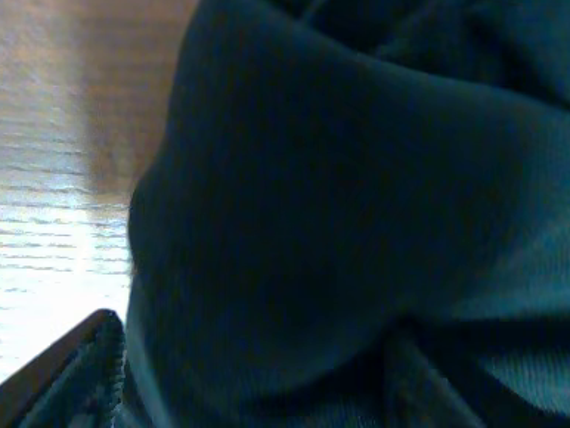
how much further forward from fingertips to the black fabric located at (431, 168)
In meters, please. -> 0.024 meters
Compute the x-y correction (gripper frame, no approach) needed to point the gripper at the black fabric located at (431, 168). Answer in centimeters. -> 4.3 centimeters right, 2.5 centimeters up
